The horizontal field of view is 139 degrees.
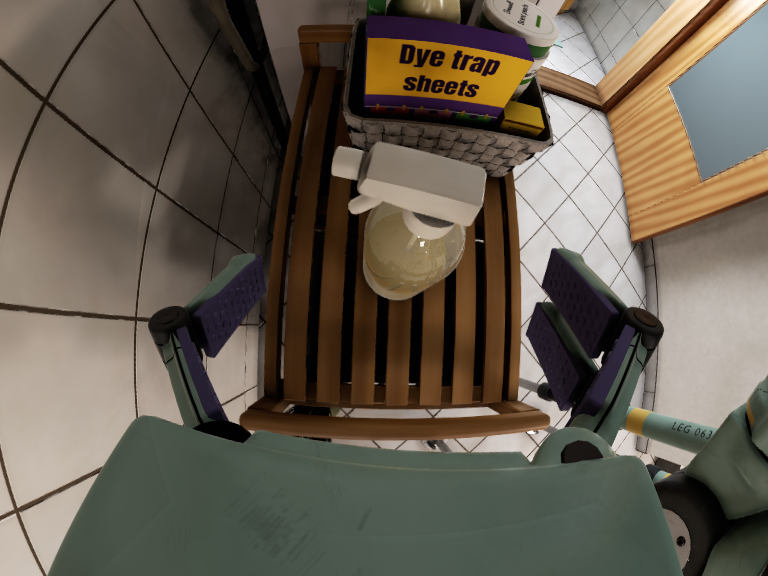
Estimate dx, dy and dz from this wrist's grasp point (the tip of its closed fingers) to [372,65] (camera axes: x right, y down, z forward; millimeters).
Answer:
(-17, -185, 90)

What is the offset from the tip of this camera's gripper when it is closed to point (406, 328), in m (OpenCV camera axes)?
(0.019, 0.050, 0.236)

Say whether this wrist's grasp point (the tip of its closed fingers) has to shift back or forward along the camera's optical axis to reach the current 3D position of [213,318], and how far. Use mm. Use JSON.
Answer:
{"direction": "back", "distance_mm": 35}

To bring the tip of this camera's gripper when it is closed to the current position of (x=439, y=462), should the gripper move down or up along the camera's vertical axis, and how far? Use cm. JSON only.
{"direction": "down", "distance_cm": 2.8}

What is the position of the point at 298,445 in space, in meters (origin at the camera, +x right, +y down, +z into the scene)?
(-0.013, 0.024, 0.042)

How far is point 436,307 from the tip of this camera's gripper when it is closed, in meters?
0.249

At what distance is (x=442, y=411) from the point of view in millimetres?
995

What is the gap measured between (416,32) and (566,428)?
0.883ft

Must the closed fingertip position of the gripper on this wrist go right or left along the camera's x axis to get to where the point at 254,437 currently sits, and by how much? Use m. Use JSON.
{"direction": "left", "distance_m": 0.028}

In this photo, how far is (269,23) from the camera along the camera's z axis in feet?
1.425

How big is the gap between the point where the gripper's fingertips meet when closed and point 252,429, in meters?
0.236

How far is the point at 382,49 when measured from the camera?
202 mm

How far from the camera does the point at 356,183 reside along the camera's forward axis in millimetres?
823

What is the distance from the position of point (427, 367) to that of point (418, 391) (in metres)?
0.033

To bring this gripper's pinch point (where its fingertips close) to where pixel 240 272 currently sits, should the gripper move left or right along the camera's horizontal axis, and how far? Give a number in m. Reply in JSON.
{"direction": "left", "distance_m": 0.063}

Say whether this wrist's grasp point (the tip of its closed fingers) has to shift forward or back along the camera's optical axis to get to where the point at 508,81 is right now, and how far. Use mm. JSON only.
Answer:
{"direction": "forward", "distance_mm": 99}

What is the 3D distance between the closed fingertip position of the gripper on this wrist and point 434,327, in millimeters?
249

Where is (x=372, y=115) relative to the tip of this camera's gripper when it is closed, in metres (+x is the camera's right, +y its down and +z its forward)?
(-0.019, -0.176, 0.163)

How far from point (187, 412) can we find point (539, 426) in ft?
1.085

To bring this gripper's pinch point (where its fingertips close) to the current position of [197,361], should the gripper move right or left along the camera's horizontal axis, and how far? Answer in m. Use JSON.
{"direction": "left", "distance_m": 0.056}
